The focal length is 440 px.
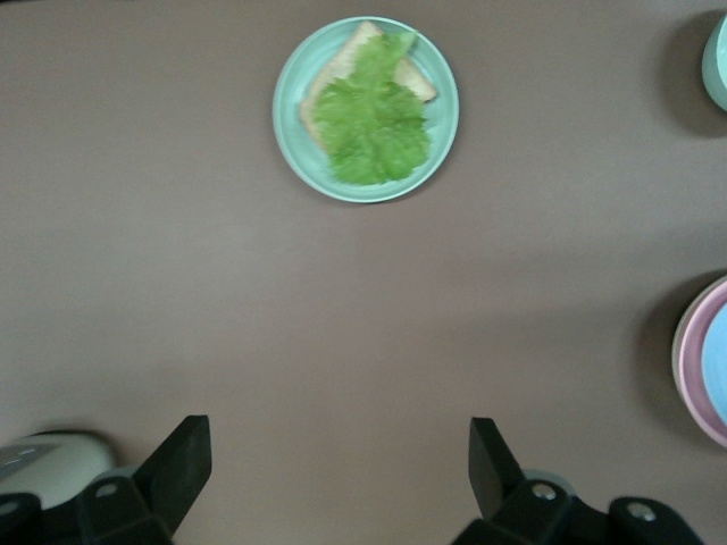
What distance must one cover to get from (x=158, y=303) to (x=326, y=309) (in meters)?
0.204

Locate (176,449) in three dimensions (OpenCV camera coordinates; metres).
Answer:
(-0.055, 0.049, 0.125)

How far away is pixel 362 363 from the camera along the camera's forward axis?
1.696 feet

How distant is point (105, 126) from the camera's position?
51.7 cm

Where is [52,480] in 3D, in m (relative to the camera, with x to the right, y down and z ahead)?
(-0.327, 0.212, 0.455)

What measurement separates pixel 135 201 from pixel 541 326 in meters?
0.498

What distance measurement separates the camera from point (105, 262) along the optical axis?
0.528 meters

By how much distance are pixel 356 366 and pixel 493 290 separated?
0.597ft

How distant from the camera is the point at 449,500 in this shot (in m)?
0.523

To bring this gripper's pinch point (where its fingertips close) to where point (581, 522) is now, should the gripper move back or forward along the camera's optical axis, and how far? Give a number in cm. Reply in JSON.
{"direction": "back", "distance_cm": 6.5}

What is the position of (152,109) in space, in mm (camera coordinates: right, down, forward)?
(-251, -197, 512)

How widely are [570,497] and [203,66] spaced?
0.553 metres

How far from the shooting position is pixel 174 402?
53.5cm

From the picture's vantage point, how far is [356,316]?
514mm

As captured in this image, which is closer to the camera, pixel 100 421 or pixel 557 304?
pixel 557 304

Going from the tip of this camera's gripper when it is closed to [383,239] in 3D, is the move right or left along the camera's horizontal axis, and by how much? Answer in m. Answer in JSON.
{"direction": "right", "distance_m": 0.029}

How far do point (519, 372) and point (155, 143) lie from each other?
504 mm

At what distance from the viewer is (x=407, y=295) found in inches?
20.06

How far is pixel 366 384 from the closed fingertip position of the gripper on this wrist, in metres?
0.360

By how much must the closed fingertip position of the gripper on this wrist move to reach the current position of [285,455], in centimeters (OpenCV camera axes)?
(-8.8, 15.4, 36.6)

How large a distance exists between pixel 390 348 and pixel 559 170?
0.909ft

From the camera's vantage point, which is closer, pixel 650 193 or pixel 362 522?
pixel 650 193

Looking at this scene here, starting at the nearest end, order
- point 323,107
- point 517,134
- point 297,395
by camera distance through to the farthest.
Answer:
point 323,107, point 517,134, point 297,395

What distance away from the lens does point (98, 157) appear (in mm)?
520

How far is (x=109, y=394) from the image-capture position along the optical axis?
0.540 metres

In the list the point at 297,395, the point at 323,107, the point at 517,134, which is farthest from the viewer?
the point at 297,395
